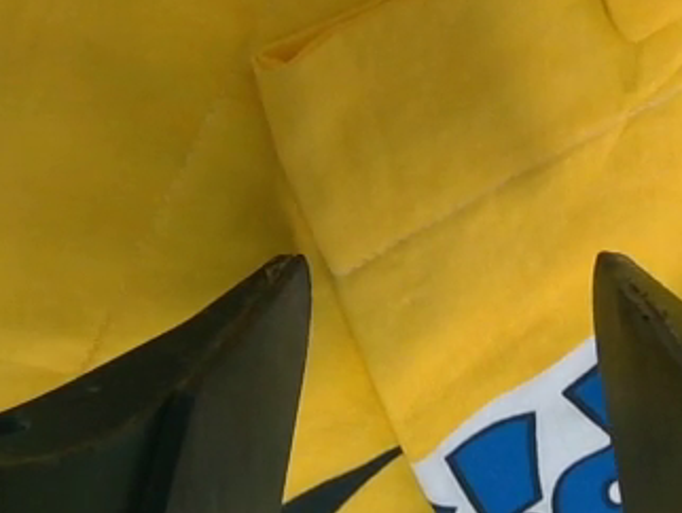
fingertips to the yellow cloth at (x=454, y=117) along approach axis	2.5 cm.
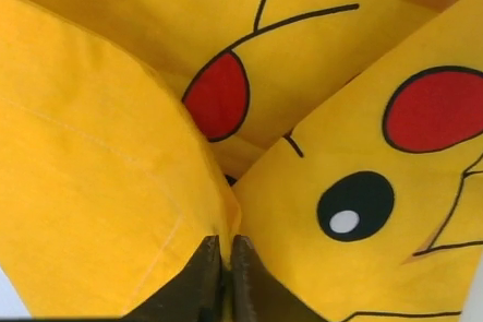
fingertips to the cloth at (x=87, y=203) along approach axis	4.3 cm.
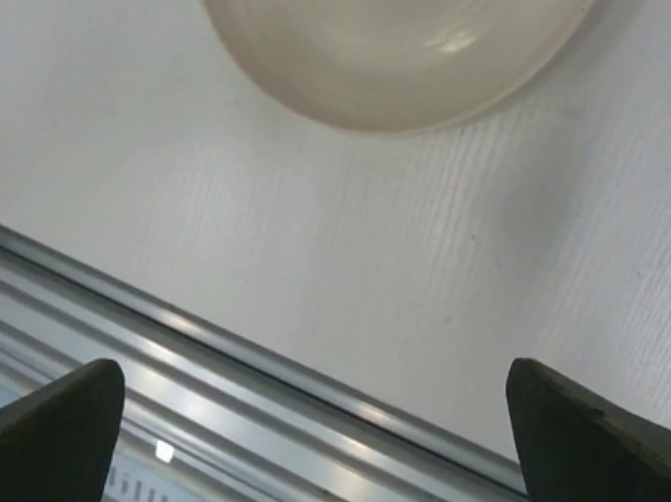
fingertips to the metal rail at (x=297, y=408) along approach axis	10.9 cm.
